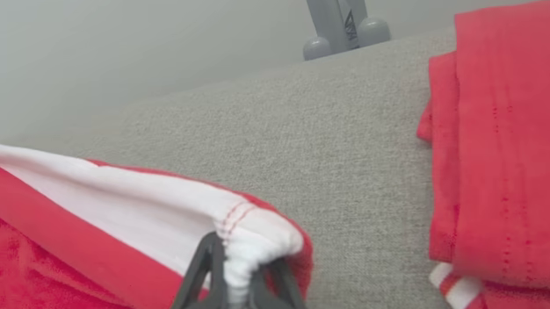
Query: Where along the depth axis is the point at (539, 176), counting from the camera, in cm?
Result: It's roughly 13.4 cm from the lens.
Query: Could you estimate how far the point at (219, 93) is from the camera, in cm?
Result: It's roughly 33.1 cm from the lens.
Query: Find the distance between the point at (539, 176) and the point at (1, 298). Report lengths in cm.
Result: Straight line: 20.6 cm.
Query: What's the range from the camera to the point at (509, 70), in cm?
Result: I'd say 18.4 cm.
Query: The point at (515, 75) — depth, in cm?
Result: It's roughly 18.0 cm from the lens.
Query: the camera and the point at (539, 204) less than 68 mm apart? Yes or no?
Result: No.
